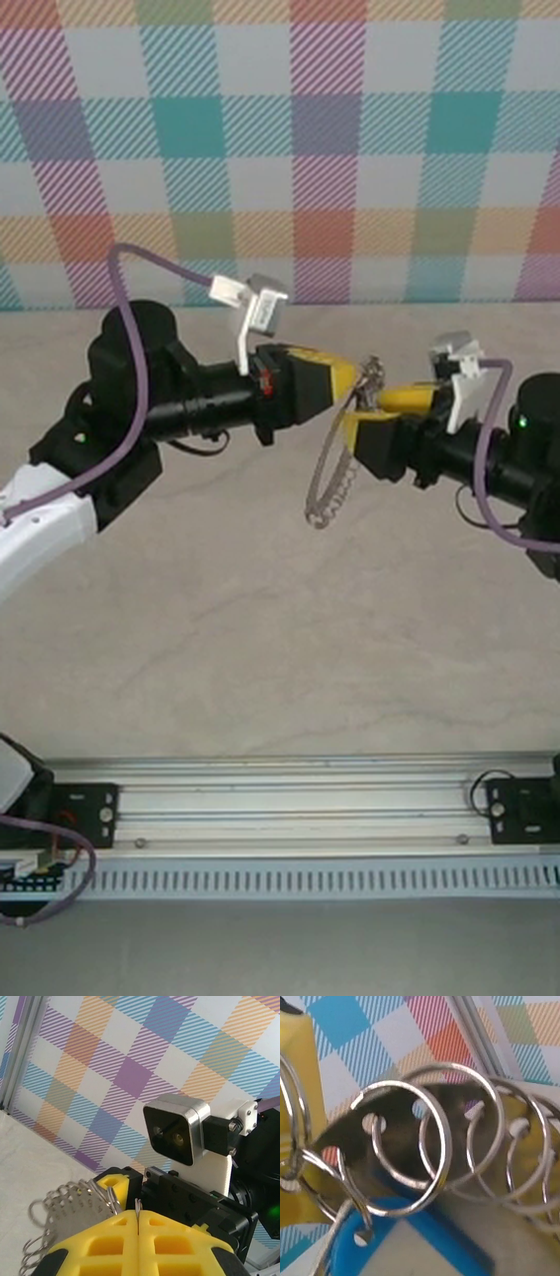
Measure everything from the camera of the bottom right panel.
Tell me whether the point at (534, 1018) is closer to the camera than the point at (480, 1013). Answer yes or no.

Yes.

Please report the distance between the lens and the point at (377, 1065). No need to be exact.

Around 793 mm.

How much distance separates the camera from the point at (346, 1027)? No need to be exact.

Around 747 mm.

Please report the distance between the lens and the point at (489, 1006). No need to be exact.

Around 804 mm.

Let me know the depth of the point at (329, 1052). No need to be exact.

Around 740 mm.

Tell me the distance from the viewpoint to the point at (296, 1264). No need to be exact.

Around 710 mm.

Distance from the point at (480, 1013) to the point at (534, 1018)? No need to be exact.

Around 160 mm.

